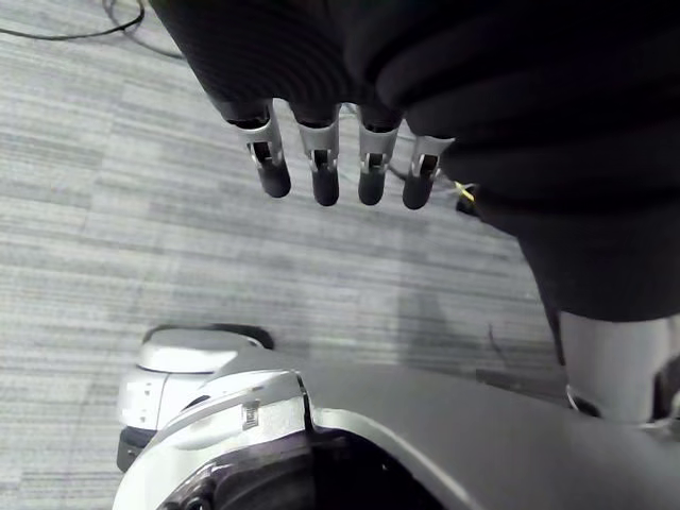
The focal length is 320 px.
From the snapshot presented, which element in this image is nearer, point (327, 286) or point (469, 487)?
point (469, 487)

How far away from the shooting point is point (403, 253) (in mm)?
675

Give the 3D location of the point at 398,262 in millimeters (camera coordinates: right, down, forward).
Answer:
(106, -3, 668)

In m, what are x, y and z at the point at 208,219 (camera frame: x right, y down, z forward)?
(-0.242, -0.078, 0.550)

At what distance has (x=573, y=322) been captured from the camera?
0.072 metres

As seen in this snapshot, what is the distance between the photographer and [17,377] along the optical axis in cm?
42.0

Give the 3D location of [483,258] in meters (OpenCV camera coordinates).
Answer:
(0.318, -0.014, 0.747)

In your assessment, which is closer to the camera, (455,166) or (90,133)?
(455,166)

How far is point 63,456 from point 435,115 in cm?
61.2

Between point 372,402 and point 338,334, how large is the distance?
19.66 inches

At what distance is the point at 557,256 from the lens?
0.060 m

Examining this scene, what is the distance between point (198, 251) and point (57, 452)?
328 mm

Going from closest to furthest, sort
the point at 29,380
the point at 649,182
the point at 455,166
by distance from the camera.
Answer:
the point at 649,182
the point at 455,166
the point at 29,380

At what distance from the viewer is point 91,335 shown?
459 mm

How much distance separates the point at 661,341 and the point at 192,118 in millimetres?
676

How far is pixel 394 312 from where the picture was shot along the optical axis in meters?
0.642

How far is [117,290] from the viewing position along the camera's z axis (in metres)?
0.481

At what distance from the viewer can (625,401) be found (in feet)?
0.230

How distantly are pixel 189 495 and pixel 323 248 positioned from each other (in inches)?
20.75

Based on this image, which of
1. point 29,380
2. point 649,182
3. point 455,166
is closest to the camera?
point 649,182

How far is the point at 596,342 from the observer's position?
0.068m

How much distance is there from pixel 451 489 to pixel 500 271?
0.771 m

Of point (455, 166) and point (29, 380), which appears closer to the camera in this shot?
point (455, 166)
